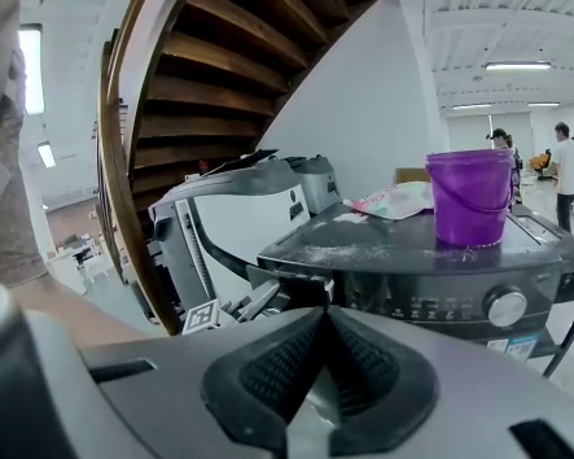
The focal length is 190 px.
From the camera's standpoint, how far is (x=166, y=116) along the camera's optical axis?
47.24 inches

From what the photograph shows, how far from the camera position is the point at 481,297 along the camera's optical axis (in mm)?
190

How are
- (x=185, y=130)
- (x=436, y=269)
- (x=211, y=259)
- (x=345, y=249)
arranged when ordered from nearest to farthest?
1. (x=436, y=269)
2. (x=345, y=249)
3. (x=211, y=259)
4. (x=185, y=130)

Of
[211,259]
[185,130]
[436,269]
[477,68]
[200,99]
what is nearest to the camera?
[436,269]

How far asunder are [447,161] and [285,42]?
153.3cm

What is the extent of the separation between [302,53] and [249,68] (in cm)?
49.4

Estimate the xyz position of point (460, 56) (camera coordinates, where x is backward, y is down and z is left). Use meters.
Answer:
(-1.397, -2.397, -2.247)

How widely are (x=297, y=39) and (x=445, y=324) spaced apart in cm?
185.3

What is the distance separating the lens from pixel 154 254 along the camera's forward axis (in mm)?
1526

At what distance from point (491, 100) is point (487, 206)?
4.235 meters

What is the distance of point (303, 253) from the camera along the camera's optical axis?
16.20 inches

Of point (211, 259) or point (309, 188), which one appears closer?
point (211, 259)

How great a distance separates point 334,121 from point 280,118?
543 mm

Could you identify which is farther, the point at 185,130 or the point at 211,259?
the point at 185,130

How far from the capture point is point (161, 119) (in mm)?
1178

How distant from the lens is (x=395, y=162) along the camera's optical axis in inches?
51.14

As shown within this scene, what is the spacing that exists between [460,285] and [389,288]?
10.7cm

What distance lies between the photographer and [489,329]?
0.191m

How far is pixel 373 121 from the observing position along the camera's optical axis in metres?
1.271

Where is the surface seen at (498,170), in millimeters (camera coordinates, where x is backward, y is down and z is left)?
(-183, -87, -319)

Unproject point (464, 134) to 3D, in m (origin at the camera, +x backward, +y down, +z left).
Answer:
(-2.552, -1.859, -3.387)

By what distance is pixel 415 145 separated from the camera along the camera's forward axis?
1.186 meters

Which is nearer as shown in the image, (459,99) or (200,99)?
(200,99)
